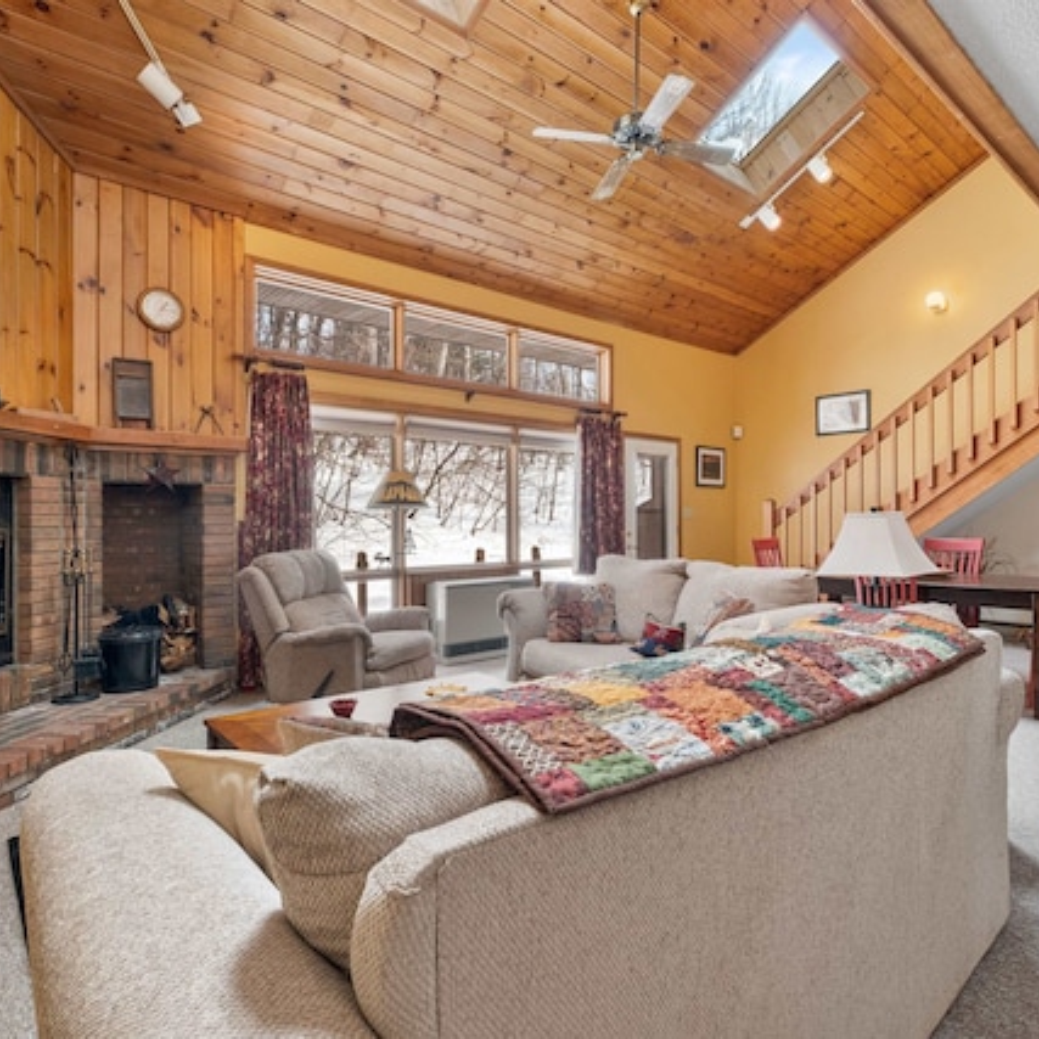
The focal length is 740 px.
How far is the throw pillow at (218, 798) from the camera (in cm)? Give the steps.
Edges: (269, 754), (270, 875)
Actual size ≈ 19.4 cm
Size in the image = √((270 - 269)² + (875 - 754)²) = 121 px
Depth = focal length · actual size / size in the image = 740 · 19.4 / 121 = 118.6 cm
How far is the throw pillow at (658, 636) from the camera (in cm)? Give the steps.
Edges: (632, 647), (684, 647)
Actual size ≈ 27.0 cm
Size in the image = 684 - 632 = 52 px
Depth = focal length · actual size / size in the image = 740 · 27.0 / 52 = 384.2 cm
